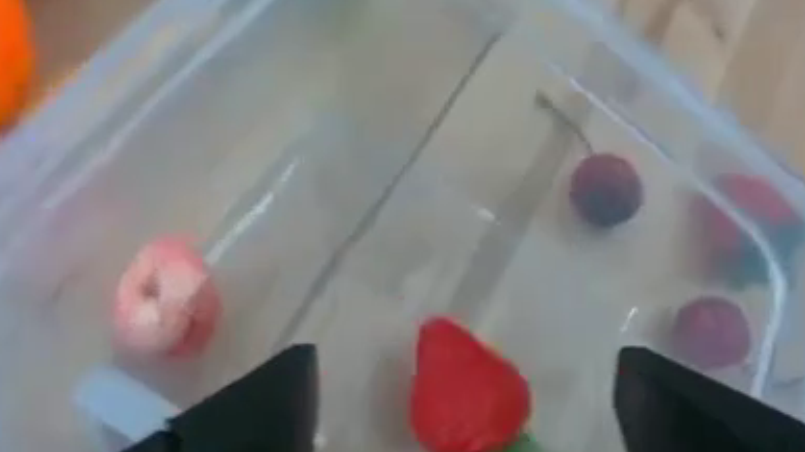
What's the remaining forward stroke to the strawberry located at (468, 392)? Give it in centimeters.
5.0 cm
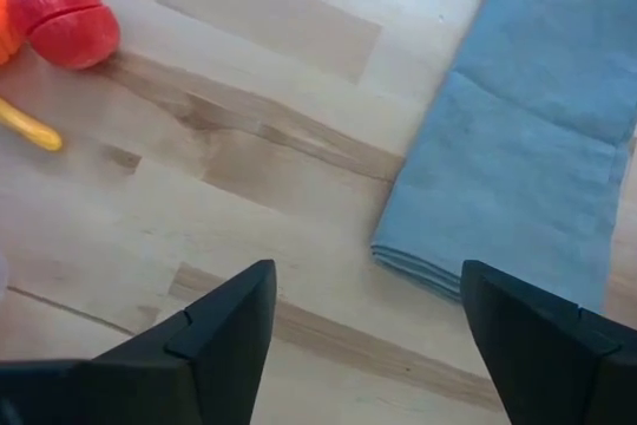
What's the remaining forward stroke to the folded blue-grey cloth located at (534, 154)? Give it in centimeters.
13.2 cm
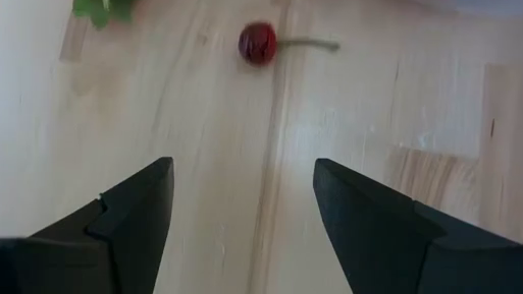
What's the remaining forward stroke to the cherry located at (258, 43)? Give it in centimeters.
6.4 cm
